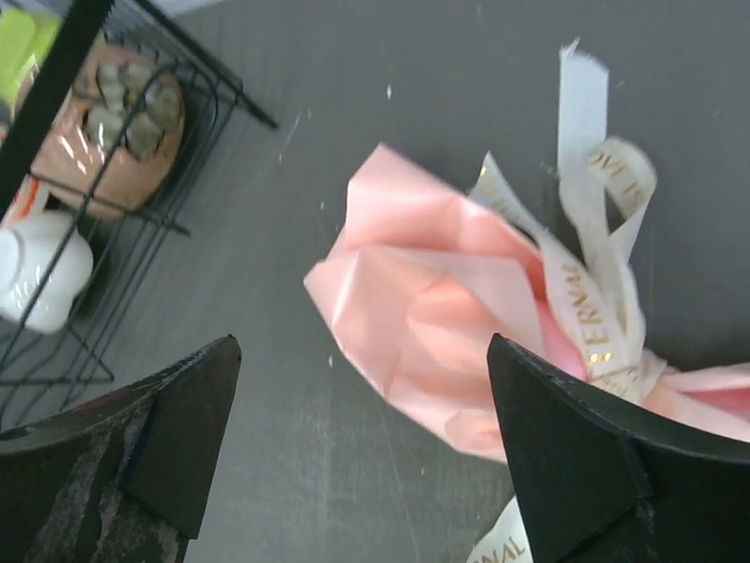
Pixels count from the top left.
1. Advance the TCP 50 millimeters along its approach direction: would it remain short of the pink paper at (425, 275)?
Yes.
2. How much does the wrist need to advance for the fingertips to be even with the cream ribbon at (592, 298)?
38 millimeters.
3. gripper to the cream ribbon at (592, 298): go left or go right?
Right.
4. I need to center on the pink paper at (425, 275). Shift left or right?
Right.
